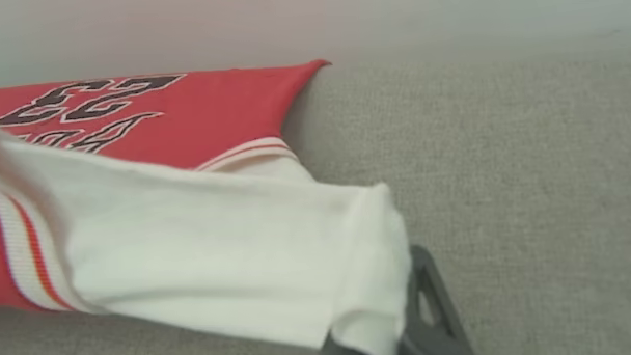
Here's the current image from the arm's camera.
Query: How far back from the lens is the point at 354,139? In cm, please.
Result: 25.2
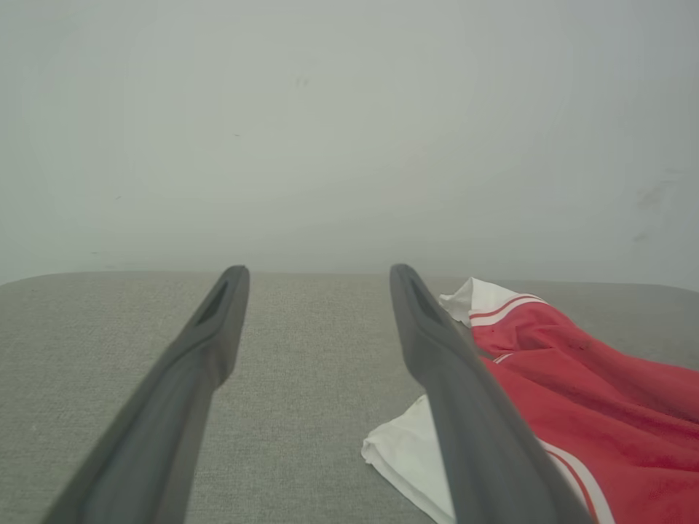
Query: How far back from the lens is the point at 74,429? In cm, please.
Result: 23.9
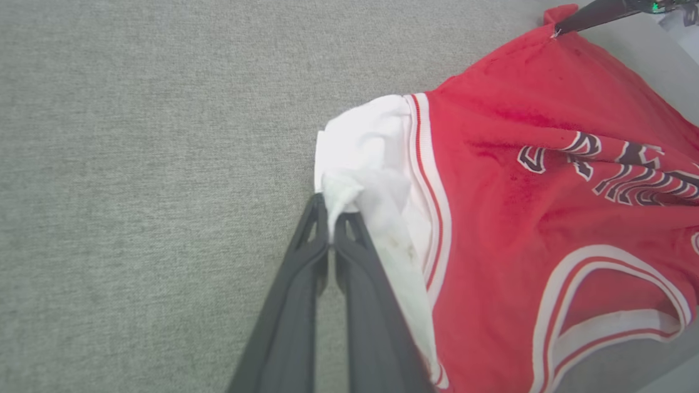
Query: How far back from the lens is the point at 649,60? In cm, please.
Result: 36.4
